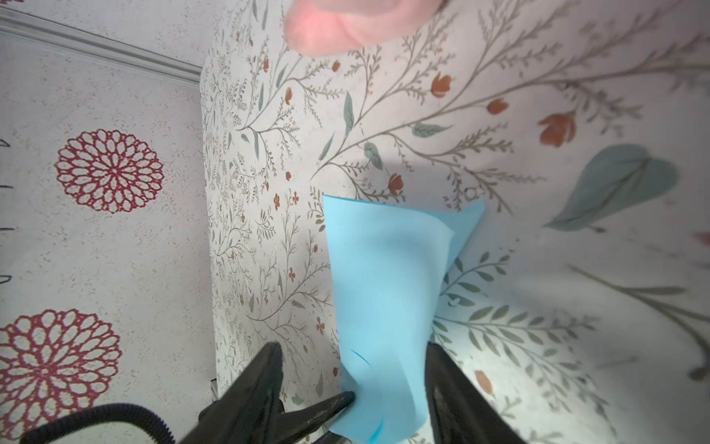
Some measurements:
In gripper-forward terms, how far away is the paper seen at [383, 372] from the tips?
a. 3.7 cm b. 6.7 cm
a. 3.7 cm
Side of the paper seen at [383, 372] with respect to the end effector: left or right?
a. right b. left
a. right
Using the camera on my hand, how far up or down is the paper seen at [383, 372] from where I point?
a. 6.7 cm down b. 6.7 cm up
a. 6.7 cm down
